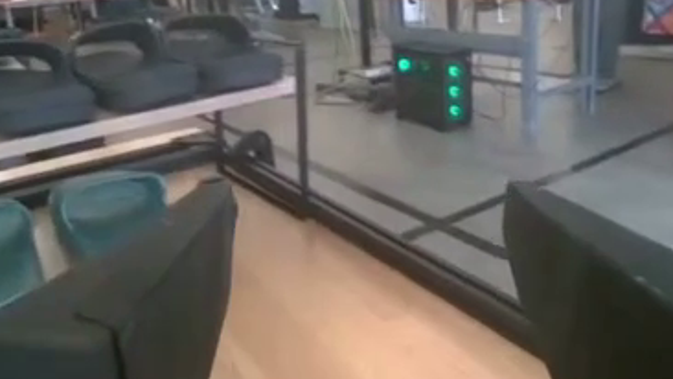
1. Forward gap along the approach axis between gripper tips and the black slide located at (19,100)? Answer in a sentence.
The axial distance from the jaws to the black slide located at (19,100) is 0.351 m.
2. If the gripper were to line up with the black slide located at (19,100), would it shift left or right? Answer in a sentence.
To reach the black slide located at (19,100), the hand has to go left.
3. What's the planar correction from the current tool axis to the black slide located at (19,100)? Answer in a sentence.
The sideways and vertical offset from the gripper's axis to the black slide located at (19,100) is 0.249 m left and 0.098 m down.
